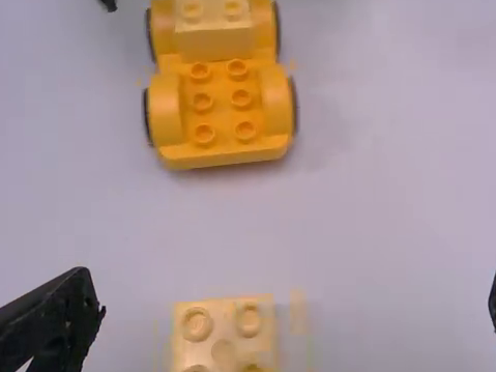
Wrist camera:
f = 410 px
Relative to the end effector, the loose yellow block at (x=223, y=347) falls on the left.
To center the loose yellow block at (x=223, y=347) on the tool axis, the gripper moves 0.8 inches left and 1.4 inches down.
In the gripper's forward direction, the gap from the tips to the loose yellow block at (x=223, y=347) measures 1 centimeter.
